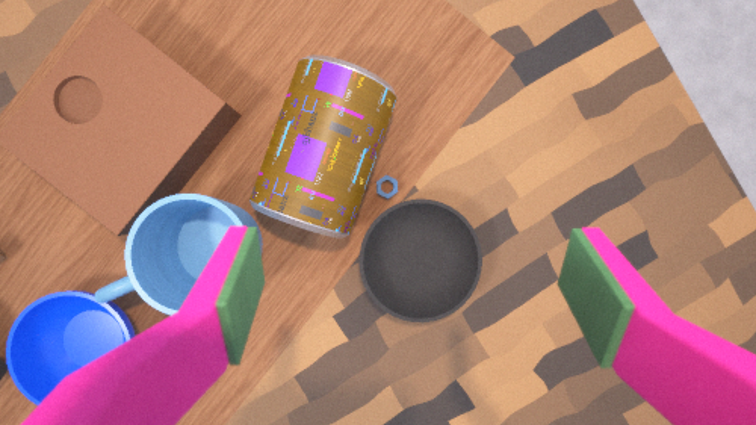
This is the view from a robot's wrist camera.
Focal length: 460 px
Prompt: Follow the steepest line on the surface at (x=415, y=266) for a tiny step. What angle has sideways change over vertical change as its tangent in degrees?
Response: 90

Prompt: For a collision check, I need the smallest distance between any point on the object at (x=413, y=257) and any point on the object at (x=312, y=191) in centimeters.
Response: 1.2

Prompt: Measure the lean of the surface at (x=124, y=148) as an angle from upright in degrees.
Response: 90

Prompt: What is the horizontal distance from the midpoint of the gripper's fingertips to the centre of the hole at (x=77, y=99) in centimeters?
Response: 21.5

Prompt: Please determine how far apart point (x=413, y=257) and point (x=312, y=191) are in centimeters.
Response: 11.4

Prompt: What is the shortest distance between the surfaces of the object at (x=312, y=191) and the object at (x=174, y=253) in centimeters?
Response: 0.9

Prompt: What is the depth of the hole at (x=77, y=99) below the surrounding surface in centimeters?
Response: 0.6

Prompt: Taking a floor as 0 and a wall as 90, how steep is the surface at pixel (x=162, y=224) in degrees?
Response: 85

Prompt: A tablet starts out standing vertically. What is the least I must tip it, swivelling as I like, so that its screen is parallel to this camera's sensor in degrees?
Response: 86

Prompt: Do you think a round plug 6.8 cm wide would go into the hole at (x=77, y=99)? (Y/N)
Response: N

